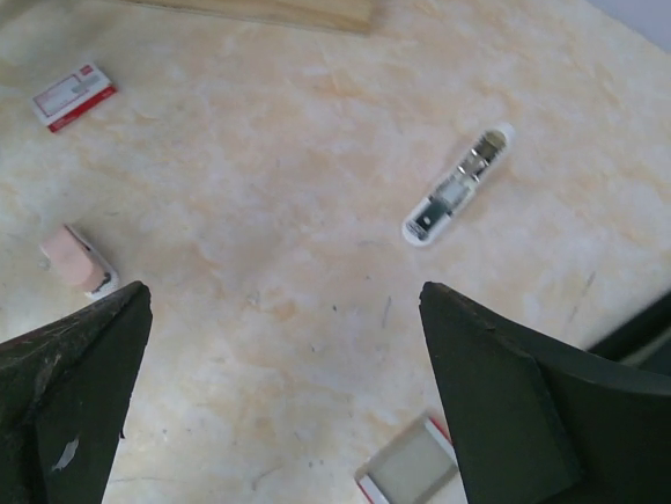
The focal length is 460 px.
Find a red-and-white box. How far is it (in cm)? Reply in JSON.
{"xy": [86, 87], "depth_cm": 40.3}
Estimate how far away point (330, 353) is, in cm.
33.4
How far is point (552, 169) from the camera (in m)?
0.382
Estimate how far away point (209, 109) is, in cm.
40.7
